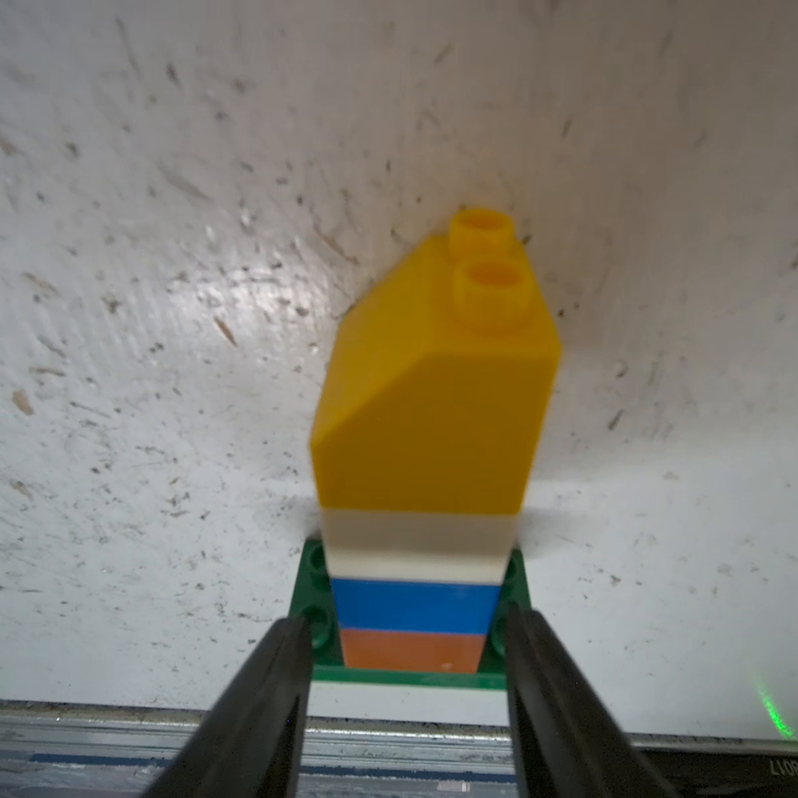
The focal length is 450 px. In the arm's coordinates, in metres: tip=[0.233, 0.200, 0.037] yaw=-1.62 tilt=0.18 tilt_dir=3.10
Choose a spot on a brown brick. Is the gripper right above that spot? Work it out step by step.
Brown brick: at (413, 649)
Spot straight below the gripper: (402, 619)
Error right in the image ≈ 0.003 m
Error up in the image ≈ -0.012 m
Image right, in the arm's axes = (cos(yaw), sin(yaw)) = (cos(-1.62), sin(-1.62)) = (-0.049, -0.999)
Image up, in the arm's axes = (-sin(yaw), cos(yaw)) = (0.999, -0.049)
Move = error right * image right + error up * image up = 0.003 * (-0.049, -0.999) + (-0.012) * (0.999, -0.049) = (-0.012, -0.002) m
New position = tip + move = (0.233, 0.200) + (-0.012, -0.002) = (0.221, 0.198) m
Length of the move = sqrt((-0.012)^2 + (-0.002)^2) = 0.012 m
Lined up (within 0.02 m)? 0.012 < 0.02, so yes
